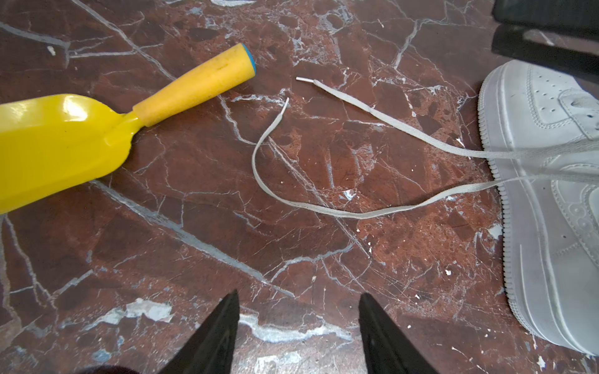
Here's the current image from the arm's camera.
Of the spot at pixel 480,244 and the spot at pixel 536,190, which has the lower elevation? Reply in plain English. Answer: The spot at pixel 480,244 is lower.
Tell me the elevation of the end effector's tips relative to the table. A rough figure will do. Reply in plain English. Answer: The tips are 88 mm up.
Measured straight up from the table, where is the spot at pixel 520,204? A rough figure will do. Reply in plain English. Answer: Its height is 21 mm.
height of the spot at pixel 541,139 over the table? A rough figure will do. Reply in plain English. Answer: Its height is 50 mm.
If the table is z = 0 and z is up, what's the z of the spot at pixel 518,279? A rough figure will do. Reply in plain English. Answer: Its height is 15 mm.
